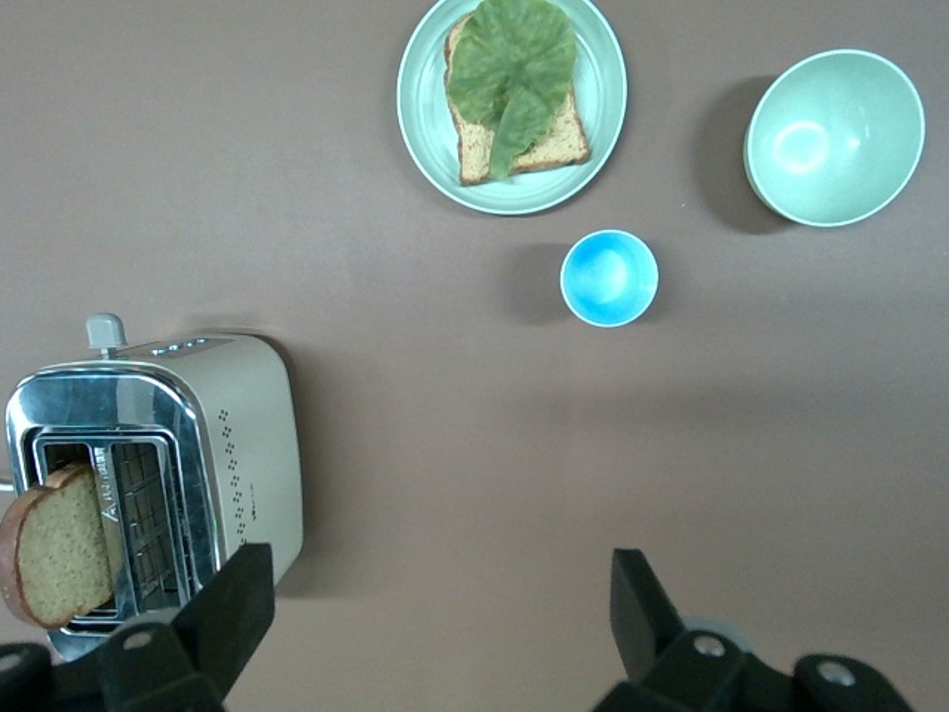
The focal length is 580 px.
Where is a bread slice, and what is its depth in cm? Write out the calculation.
Location: (54, 559)
Opposite edges: (40, 485), (62, 625)
Span in pixels = √((62 - 40)² + (625 - 485)²) = 142 px
Actual span ≈ 10.2 cm
Distance = focal length · actual span / span in pixels = 580 · 10.2 / 142 = 41.7 cm
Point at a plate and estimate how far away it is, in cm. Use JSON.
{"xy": [426, 125], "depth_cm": 51.3}
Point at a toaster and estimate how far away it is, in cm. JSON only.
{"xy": [183, 426], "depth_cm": 40.2}
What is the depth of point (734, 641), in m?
0.107
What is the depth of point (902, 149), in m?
0.458
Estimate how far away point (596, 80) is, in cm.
49.9
